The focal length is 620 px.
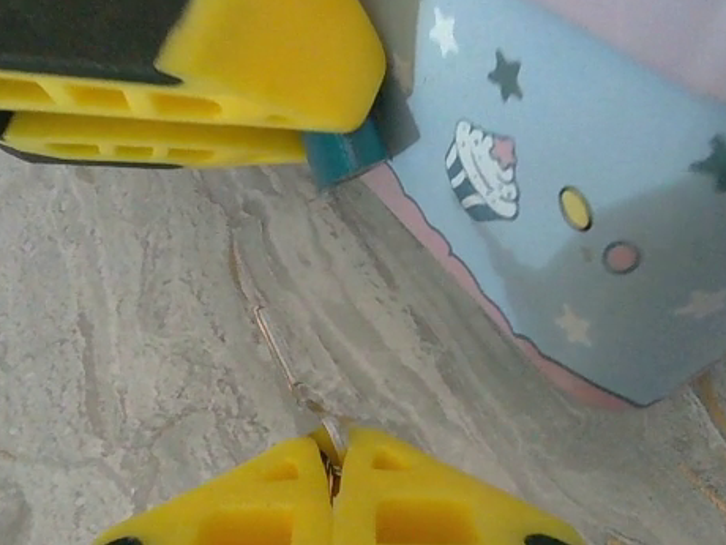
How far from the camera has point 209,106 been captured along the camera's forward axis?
9.5 centimetres

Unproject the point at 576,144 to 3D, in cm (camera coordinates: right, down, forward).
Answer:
(2.9, -1.7, 8.5)

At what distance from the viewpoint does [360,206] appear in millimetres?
194

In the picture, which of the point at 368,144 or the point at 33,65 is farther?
the point at 368,144

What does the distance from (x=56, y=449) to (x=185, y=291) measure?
62 millimetres

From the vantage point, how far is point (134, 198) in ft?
0.74

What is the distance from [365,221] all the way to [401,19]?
0.10 meters

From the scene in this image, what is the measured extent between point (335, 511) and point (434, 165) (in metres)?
0.06

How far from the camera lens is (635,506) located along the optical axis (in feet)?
0.46

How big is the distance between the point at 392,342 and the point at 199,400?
0.194 ft

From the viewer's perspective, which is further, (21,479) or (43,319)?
(43,319)

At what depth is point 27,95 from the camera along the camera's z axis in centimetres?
8.8

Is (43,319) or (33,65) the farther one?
(43,319)

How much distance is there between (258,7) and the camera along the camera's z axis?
0.08 m

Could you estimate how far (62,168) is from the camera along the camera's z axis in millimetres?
245

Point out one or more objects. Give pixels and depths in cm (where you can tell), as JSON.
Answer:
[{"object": "thin silvery key", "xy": [332, 439]}, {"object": "tin", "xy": [608, 204]}, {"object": "small teal-blue padlock", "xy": [349, 150], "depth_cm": 10.8}]

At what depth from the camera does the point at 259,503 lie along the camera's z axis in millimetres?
73

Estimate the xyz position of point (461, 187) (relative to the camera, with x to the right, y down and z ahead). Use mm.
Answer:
(17, -15, 107)
